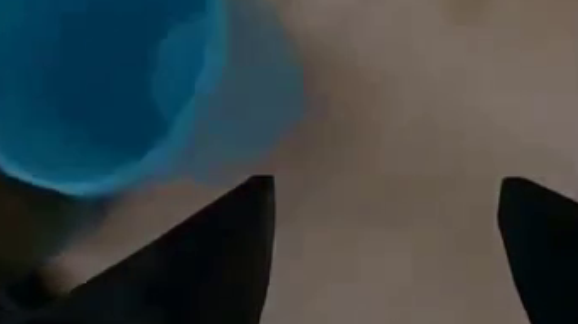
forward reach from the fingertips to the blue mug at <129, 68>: 12.4 centimeters
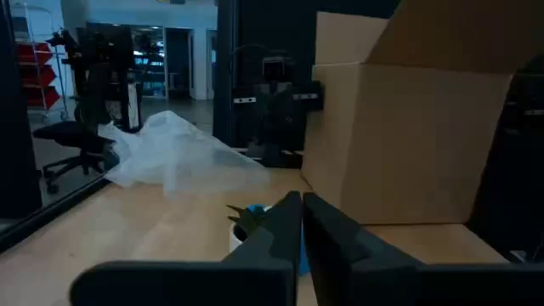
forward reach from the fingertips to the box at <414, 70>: 33.8 centimeters
